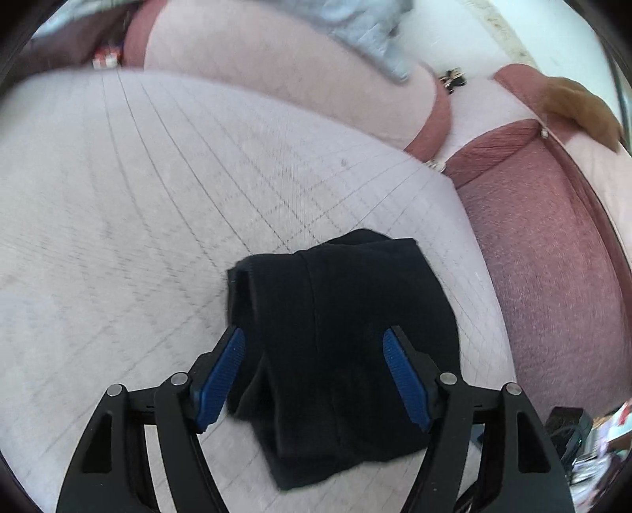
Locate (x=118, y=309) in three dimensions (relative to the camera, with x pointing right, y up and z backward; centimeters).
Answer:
(-14.5, -3.2, -13.6)

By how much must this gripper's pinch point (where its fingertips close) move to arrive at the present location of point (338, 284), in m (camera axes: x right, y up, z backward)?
(0.017, 0.022, -0.031)

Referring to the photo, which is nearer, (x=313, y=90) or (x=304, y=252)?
(x=304, y=252)

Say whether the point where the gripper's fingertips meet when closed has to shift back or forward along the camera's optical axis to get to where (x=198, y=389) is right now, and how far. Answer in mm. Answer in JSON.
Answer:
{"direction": "back", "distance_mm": 65}

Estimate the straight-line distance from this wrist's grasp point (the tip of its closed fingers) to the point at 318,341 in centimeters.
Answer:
2.1

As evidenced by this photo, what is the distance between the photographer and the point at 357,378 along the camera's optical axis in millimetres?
152

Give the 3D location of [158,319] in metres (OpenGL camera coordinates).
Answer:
(-0.114, -0.039, -0.149)

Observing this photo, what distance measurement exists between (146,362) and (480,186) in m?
0.809

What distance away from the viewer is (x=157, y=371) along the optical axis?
0.132 metres

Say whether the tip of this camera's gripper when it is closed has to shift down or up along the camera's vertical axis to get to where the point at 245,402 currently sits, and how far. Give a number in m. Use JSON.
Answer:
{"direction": "down", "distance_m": 0.053}

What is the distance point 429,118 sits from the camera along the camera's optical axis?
1.497 feet

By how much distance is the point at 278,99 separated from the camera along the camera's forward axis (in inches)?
15.29

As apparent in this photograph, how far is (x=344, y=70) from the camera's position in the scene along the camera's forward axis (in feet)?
1.187

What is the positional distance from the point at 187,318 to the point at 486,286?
0.517 metres

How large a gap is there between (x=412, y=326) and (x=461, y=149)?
579mm

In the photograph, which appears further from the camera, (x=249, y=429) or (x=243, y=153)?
(x=243, y=153)

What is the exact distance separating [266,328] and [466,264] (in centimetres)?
41.3

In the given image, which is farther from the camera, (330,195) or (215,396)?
(330,195)

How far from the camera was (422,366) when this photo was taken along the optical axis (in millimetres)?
79

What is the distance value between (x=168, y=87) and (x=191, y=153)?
19.4cm

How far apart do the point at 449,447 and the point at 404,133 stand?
59.5 cm

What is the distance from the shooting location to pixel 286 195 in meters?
0.262

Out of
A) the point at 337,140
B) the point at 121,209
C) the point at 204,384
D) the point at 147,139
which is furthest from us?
the point at 337,140

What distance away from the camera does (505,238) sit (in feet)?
1.584

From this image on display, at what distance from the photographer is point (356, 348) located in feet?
0.516

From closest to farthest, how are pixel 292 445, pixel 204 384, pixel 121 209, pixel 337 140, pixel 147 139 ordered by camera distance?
pixel 204 384 → pixel 292 445 → pixel 121 209 → pixel 147 139 → pixel 337 140

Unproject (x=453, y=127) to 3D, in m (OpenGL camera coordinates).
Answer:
(0.386, 0.384, -0.514)
